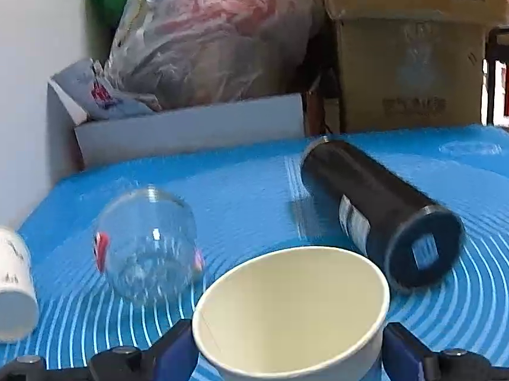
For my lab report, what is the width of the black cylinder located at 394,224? 61 millimeters
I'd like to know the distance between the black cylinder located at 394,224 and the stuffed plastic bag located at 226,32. 485 millimeters
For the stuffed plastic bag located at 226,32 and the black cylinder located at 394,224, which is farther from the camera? The stuffed plastic bag
